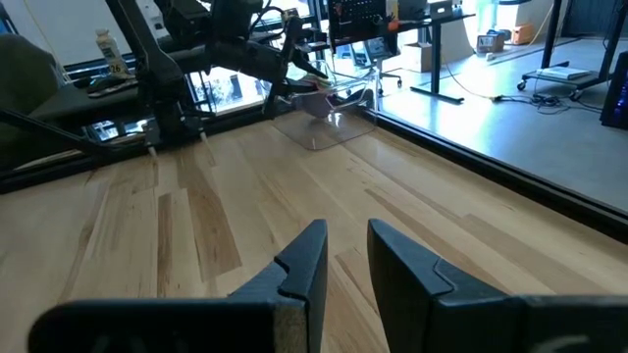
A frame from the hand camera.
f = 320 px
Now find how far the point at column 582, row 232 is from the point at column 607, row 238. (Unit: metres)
About 0.019 metres.
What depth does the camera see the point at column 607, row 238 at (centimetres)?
About 30.0 centimetres.
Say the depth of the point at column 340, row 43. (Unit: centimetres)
About 232.6 centimetres.
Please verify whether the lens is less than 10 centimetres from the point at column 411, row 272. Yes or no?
Yes.
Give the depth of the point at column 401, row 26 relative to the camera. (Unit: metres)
About 2.561 metres.
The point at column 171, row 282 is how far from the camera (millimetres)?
About 336 millimetres.
